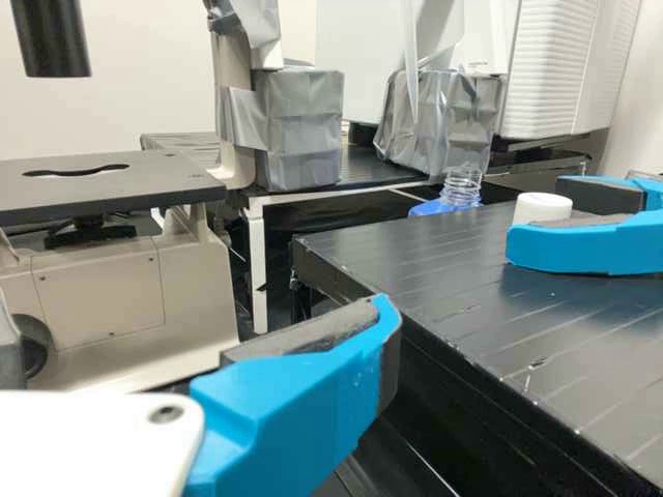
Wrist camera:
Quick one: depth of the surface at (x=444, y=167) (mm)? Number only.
508
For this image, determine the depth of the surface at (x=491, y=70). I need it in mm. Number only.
496
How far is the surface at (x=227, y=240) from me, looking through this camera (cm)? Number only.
44.6
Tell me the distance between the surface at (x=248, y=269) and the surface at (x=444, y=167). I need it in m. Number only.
0.245
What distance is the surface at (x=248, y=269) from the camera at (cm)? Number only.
46.2
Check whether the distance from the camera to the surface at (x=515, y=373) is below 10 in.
yes
